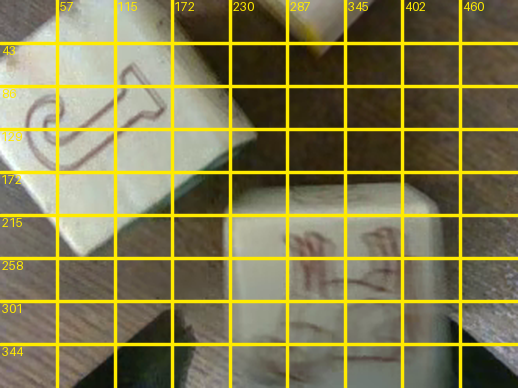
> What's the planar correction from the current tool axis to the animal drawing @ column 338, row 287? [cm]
right 0.6, then up 2.3
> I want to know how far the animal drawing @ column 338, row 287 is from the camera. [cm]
7.3
